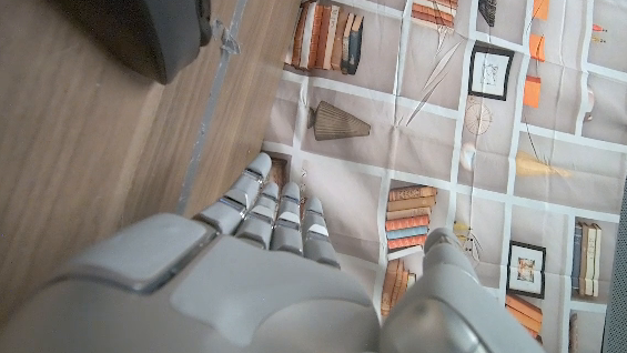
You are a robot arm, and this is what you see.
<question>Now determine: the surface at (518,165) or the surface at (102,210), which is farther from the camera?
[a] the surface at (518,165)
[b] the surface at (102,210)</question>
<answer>[a] the surface at (518,165)</answer>
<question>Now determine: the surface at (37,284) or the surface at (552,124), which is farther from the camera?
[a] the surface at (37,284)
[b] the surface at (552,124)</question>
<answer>[b] the surface at (552,124)</answer>
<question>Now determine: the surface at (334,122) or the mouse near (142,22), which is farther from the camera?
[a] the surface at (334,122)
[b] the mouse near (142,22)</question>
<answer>[a] the surface at (334,122)</answer>
